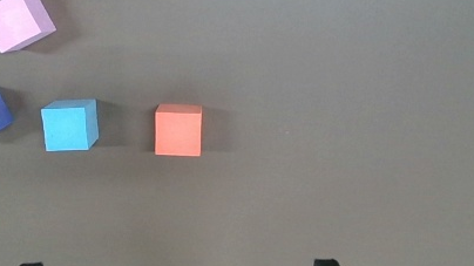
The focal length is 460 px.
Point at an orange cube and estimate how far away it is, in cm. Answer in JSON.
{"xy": [177, 120], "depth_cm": 61.0}
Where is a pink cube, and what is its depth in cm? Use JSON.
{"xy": [15, 20], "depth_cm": 58.3}
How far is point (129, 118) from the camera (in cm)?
67.0
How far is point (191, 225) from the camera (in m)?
0.70
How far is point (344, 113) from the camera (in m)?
0.67
